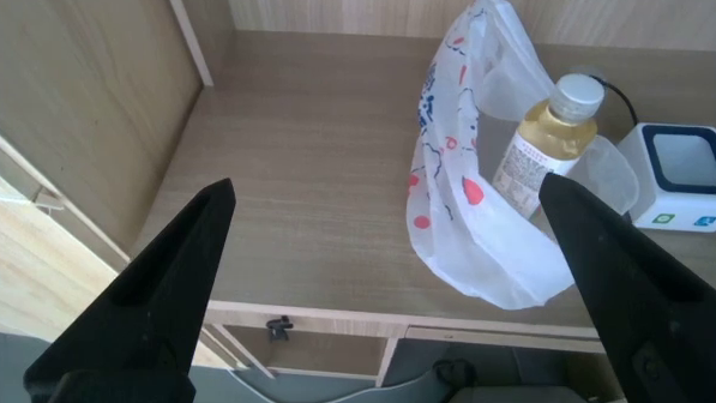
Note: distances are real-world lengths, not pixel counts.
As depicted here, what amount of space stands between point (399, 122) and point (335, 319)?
0.280 m

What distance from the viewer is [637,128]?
18.28 inches

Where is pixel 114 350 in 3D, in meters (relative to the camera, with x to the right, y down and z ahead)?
(-0.044, 0.027, 0.070)

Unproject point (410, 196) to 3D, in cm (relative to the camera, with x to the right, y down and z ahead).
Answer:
(6.0, -0.6, 44.6)

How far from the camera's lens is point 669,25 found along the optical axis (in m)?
0.627

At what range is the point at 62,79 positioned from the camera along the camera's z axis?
1.145 feet

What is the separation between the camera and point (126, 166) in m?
0.448

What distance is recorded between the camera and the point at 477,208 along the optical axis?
0.374 meters

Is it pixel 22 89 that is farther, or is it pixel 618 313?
pixel 22 89

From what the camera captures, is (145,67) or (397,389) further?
(397,389)

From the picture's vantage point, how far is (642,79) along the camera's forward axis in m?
0.618

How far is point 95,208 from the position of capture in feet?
1.336

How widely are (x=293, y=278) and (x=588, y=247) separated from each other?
34.8 cm

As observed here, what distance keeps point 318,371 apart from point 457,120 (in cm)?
74.3

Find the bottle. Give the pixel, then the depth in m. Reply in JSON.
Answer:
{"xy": [546, 139], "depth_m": 0.360}

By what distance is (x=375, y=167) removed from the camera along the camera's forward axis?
50.8 centimetres

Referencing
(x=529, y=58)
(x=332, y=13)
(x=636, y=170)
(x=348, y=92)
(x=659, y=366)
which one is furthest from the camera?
(x=332, y=13)

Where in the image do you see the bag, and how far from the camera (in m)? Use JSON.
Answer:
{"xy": [469, 199], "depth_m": 0.379}

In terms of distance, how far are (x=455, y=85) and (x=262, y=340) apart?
0.686m
